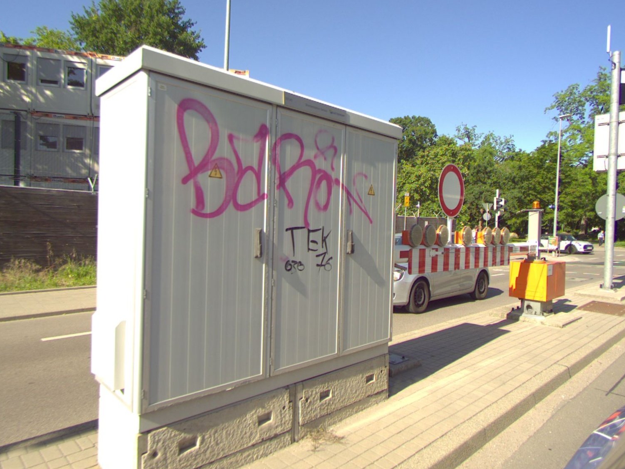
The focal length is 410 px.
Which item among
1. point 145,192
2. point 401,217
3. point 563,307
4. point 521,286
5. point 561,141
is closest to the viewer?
point 145,192

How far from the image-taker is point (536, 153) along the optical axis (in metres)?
51.8

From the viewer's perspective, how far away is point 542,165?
2008 inches

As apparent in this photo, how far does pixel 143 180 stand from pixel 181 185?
22 cm

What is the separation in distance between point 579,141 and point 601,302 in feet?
192

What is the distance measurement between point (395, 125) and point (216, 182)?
1.70 meters

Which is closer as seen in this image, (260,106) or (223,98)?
(223,98)

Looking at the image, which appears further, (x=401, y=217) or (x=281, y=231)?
(x=401, y=217)

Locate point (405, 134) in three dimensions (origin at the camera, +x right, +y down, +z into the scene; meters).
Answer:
(0.73, -0.77, 3.39)

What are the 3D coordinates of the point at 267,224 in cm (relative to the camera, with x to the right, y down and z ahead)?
(-27, -6, 246)

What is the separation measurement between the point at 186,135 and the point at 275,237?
80cm

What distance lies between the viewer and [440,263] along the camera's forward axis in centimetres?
461

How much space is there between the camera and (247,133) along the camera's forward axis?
2319 mm

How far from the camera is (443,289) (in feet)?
27.0

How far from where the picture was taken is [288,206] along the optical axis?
258 cm

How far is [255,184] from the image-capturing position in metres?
2.37

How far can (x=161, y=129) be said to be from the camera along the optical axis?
193cm

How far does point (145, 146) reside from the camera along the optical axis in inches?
74.2

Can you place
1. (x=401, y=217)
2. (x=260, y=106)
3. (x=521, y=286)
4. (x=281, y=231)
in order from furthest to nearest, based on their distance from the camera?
(x=521, y=286) > (x=401, y=217) > (x=281, y=231) > (x=260, y=106)

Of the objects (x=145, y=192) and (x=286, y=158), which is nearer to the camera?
(x=145, y=192)

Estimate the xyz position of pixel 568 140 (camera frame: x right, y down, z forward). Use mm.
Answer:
(31946, -11390, 55169)

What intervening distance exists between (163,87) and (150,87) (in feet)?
0.24

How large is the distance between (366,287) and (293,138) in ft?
18.1
